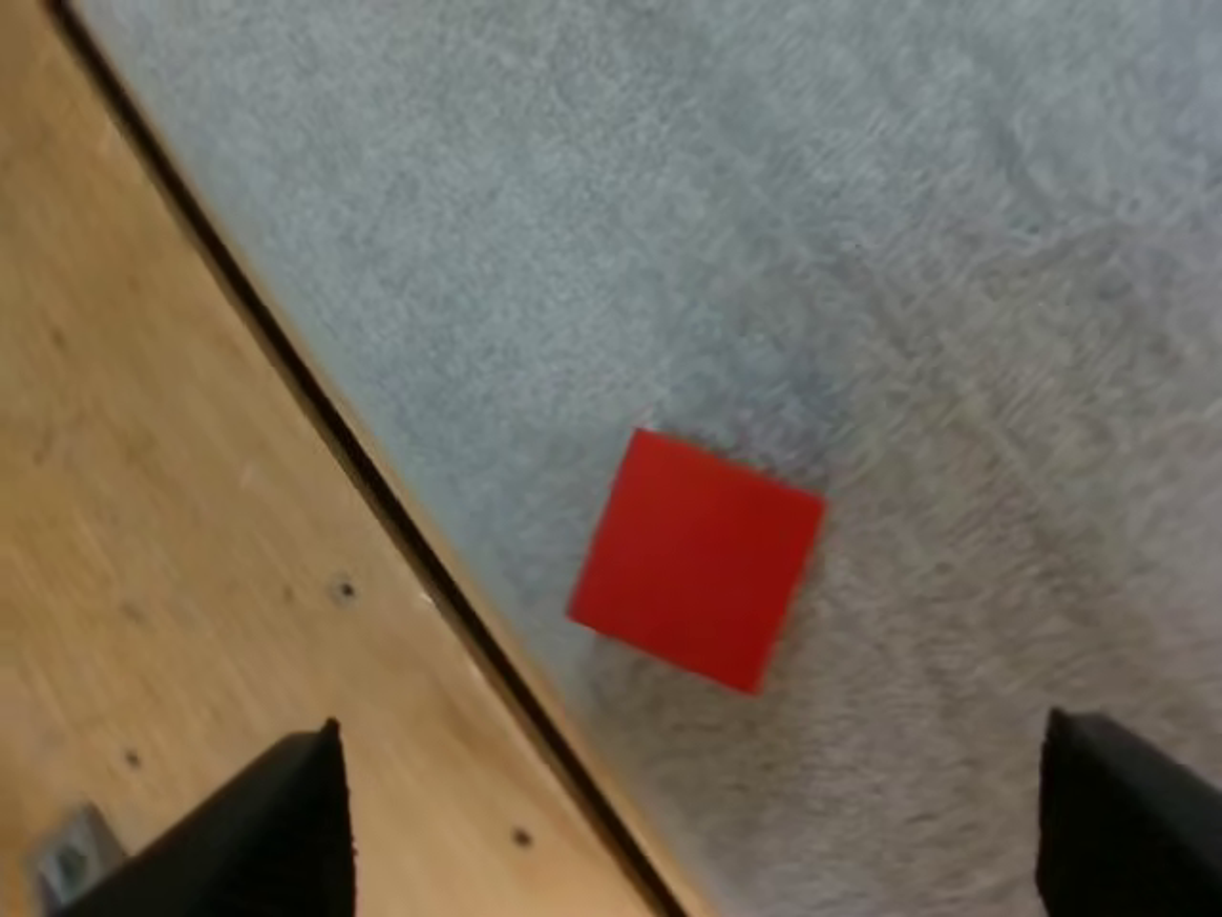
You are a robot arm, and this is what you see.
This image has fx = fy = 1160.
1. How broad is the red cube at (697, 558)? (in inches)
About 1.5 in.
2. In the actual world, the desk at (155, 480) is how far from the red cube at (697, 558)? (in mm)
About 142 mm.
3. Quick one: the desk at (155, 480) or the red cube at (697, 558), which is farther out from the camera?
The desk.
